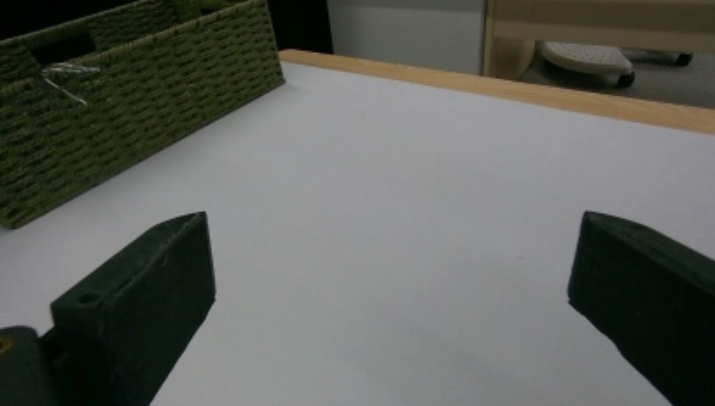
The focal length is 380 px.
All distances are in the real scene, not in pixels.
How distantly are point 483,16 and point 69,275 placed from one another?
1488mm

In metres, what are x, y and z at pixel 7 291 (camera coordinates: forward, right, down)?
(0.307, -0.285, 0.072)

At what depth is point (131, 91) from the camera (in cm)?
40.9

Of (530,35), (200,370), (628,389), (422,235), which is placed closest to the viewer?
(628,389)

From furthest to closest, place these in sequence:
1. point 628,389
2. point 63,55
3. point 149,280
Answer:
point 63,55 > point 628,389 > point 149,280

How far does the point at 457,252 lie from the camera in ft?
0.904

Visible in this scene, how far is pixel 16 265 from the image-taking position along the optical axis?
0.330 m

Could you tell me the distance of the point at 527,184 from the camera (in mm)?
322

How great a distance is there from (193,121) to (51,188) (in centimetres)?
16.3

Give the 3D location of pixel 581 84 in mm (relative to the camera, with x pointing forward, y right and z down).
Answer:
(1697, 1005, -531)

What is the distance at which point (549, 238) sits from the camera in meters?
0.274

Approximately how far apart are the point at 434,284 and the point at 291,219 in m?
0.136

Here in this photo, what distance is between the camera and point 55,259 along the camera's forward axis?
32.9cm

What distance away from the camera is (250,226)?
0.328 m

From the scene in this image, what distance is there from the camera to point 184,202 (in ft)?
1.213

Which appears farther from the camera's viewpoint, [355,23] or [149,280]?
[355,23]

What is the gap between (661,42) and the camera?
115.2 cm

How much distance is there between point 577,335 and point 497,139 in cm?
21.5

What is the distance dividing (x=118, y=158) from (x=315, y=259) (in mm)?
281

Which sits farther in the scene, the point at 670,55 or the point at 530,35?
the point at 670,55

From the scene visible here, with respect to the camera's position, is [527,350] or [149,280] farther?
[527,350]

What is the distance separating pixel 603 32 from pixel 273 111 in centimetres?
124.3

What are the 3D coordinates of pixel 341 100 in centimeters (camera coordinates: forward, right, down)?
(49.7, -2.1, -13.4)
